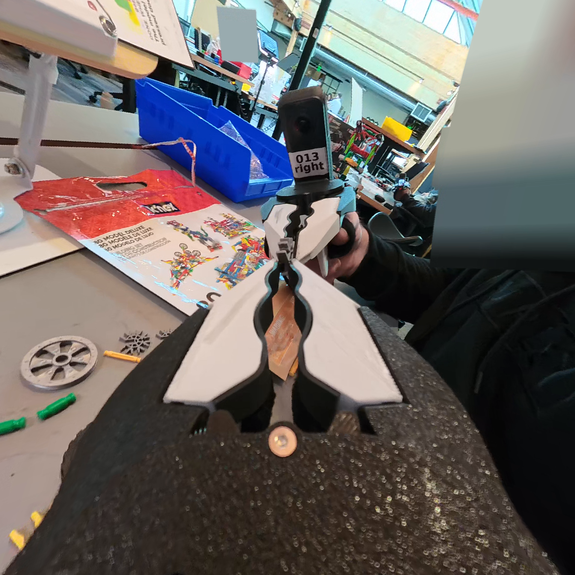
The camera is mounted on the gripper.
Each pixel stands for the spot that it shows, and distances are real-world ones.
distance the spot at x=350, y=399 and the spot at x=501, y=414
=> ~22.7 cm
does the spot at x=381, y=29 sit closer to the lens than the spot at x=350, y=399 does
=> no
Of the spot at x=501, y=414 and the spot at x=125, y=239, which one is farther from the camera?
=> the spot at x=125, y=239
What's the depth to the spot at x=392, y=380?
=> ~6.8 cm
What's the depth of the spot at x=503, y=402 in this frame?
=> ~20.6 cm
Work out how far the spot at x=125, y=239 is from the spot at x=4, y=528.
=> ~23.2 cm
